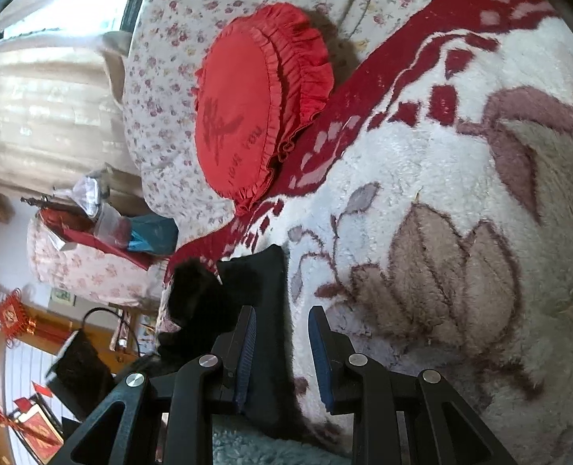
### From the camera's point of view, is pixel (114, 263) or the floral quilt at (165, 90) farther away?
Pixel (114, 263) is the farther one.

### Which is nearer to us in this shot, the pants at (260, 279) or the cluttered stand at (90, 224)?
The pants is in front.

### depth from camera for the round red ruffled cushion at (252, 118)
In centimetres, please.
Approximately 34.1 cm.

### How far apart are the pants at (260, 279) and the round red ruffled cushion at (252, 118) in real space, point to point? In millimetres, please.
245 mm

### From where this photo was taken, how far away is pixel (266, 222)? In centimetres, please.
Pixel (266, 222) sits about 30.6 cm away.

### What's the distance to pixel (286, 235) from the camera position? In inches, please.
Roughly 9.9 in.

